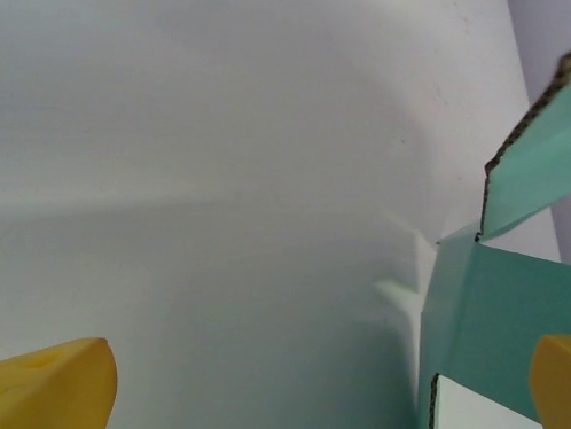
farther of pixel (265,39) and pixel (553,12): pixel (553,12)
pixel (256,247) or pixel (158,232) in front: pixel (158,232)
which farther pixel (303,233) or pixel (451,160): pixel (451,160)
